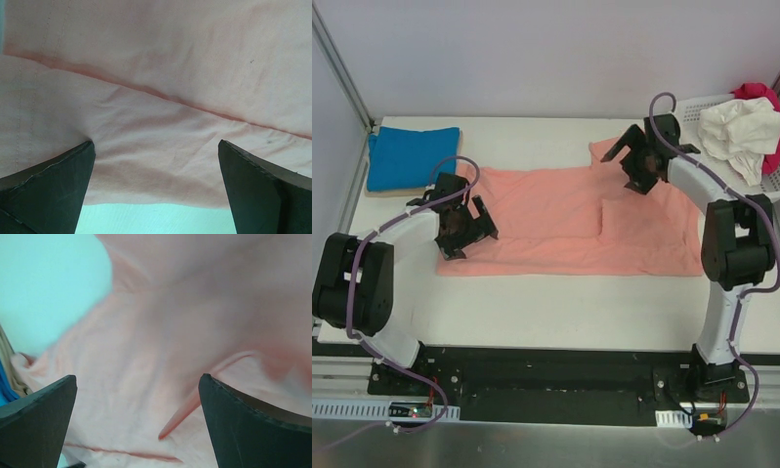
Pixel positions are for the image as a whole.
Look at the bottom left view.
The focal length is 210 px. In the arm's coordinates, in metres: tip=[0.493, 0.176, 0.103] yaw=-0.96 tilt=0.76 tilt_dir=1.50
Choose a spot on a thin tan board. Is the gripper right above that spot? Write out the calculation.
Thin tan board: pixel (5, 356)
Spot straight below the gripper: (188, 341)
Offset right in the picture ≈ -0.413 m
Offset up in the picture ≈ -0.121 m
Picture right, in the arm's axes = (cos(yaw), sin(yaw)) = (cos(-0.96), sin(-0.96)) = (0.574, -0.819)
Picture up, in the arm's axes = (-sin(yaw), cos(yaw)) = (0.819, 0.574)
Move = offset right · picture right + offset up · picture up = -0.413 · (0.574, -0.819) + (-0.121) · (0.819, 0.574) = (-0.336, 0.269) m
New position = tip + move = (0.493, 0.176) + (-0.336, 0.269) = (0.157, 0.445) m
Distance to move = √((-0.336)² + 0.269²) = 0.430 m
Lined up (within 0.02 m)? 0.430 ≥ 0.02, so no
